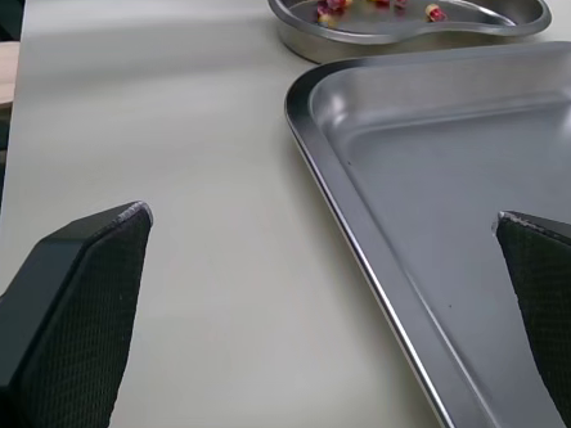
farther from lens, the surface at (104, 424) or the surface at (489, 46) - The surface at (489, 46)
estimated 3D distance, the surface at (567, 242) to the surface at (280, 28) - 24.8 centimeters
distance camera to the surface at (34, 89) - 25.2 centimeters
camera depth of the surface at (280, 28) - 29.3 centimeters
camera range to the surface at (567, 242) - 7.7 centimeters
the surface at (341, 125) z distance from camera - 23.4 centimeters
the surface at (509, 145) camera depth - 23.5 centimeters
